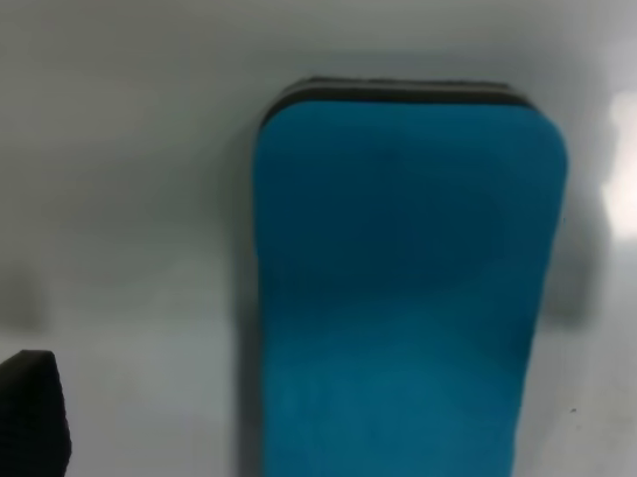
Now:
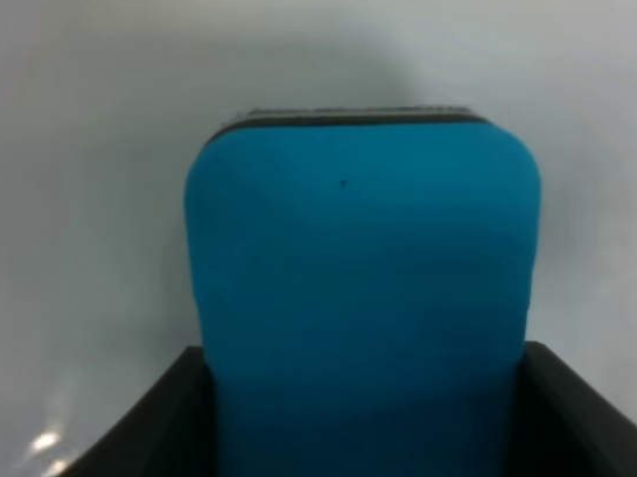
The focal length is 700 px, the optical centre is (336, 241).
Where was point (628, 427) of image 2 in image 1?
on the gripper
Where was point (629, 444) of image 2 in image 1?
on the gripper
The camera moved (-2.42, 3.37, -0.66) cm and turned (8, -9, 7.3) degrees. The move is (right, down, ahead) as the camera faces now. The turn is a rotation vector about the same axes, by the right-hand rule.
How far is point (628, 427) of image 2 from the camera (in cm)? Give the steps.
Match in image 1: it moves with the camera, so can't triangulate
Estimated depth ≈ 10.7 cm
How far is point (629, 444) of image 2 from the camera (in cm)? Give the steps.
Match in image 1: it moves with the camera, so can't triangulate
Estimated depth ≈ 10.3 cm
